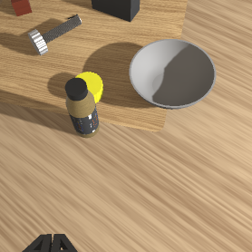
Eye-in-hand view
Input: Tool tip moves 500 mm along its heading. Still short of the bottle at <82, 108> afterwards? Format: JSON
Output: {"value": false}
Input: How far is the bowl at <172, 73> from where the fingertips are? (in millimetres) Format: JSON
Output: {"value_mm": 445}
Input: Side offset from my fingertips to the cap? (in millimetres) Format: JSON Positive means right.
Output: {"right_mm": 22}
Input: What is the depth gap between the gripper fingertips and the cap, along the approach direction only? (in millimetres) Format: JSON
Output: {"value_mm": 387}
